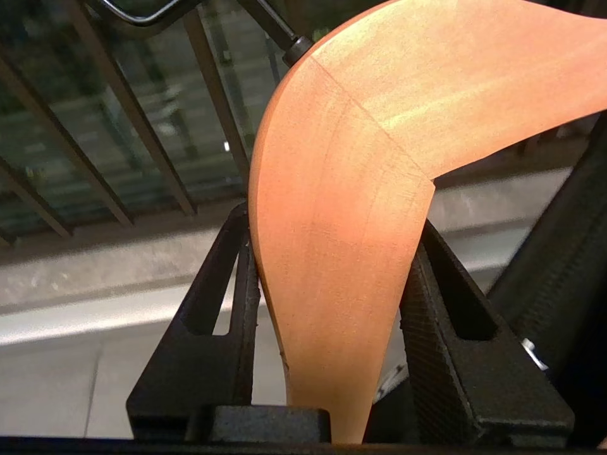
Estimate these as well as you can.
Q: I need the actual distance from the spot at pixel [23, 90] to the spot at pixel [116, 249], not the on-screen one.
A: 34.8 centimetres.
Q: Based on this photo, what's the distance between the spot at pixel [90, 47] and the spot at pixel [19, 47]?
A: 8.9 centimetres.
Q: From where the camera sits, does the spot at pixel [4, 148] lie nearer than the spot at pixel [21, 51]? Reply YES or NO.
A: NO.
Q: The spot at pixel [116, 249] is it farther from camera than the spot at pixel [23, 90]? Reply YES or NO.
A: YES.
